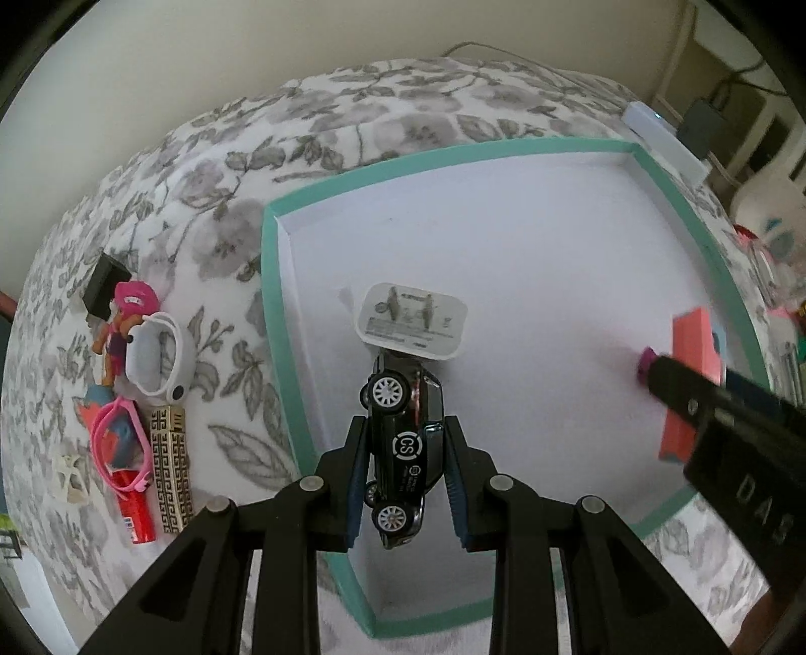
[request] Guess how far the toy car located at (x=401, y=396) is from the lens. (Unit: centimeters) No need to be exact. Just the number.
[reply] 10
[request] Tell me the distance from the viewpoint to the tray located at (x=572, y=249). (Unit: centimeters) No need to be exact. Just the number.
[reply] 16
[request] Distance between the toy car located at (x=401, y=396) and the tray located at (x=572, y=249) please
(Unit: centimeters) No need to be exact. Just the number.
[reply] 14
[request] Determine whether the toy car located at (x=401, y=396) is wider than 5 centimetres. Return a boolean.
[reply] false
